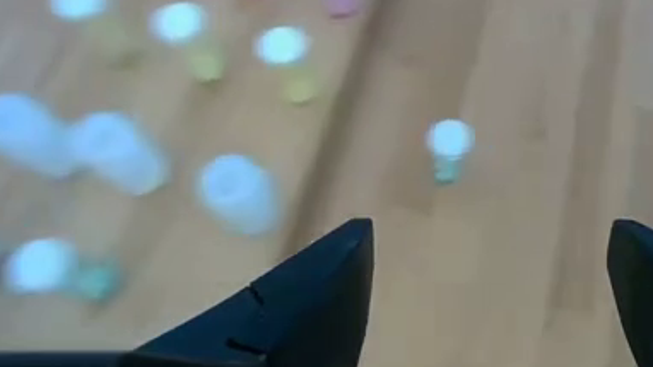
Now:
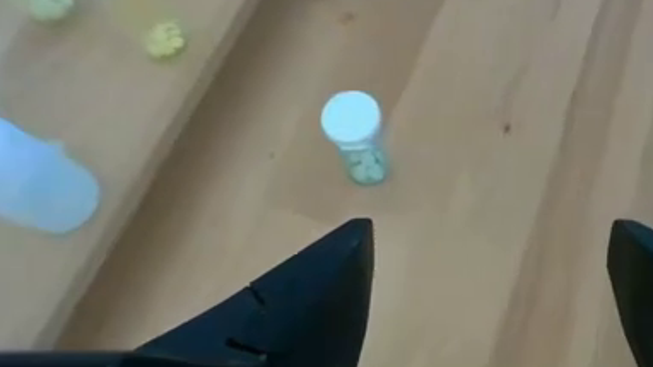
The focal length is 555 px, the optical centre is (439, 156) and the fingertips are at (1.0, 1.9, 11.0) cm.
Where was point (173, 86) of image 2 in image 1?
[312, 125]
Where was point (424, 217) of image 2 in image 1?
[488, 205]
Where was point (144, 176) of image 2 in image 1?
[300, 192]
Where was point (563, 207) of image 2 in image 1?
[581, 194]
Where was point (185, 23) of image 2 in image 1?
[310, 77]
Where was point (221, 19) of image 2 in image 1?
[336, 73]
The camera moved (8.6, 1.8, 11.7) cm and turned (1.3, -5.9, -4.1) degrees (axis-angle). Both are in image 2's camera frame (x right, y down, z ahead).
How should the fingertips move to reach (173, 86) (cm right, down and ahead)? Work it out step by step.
In image 1: (312, 125)
Lens distortion: small
With the camera's turn undone = (312, 125) rotated by (-1.3, 5.9, 4.1) degrees = (373, 131)
Shift in x = 373 - 173 = 200 px
Pixels from centre = 373 - 439 = -66 px
Depth = (focal length * move right - pixels from centre * move ahead) / shift = (555 * 8.6 - (-66) * 11.7) / 200 = (4773 - (-772.2)) / 200 = 5545.2 / 200 = 27.7 cm
Right of the camera = (x - centre x) * depth / focal length = (173 - 439) * 27.7 / 555 = -13.3 cm
Down from the camera = (y - centre y) * depth / focal length = (86 - 156) * 27.7 / 555 = -3.5 cm
Offset = (right, down, depth) - fingertips = (-13.3, -3.5, 27.7) - (1.0, 1.9, 11.0) = (-14.3, -5.4, 16.7) cm
Between the fingers? no
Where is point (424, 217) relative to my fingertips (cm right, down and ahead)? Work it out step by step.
In image 1: (488, 205)
Lens distortion: small
With the camera's turn undone = (488, 205) rotated by (-1.3, 5.9, 4.1) degrees = (542, 224)
Shift in x = 542 - 424 = 118 px
Pixels from centre = 542 - 439 = 103 px
Depth = (focal length * move right - pixels from centre * move ahead) / shift = (555 * 8.6 - 103 * 11.7) / 118 = (4773 - 1205.1) / 118 = 3567.9 / 118 = 30.2 cm
Right of the camera = (x - centre x) * depth / focal length = (424 - 439) * 30.2 / 555 = -0.8 cm
Down from the camera = (y - centre y) * depth / focal length = (217 - 156) * 30.2 / 555 = 3.3 cm
Offset = (right, down, depth) - fingertips = (-0.8, 3.3, 30.2) - (1.0, 1.9, 11.0) = (-1.8, 1.4, 19.2) cm
Between the fingers? no
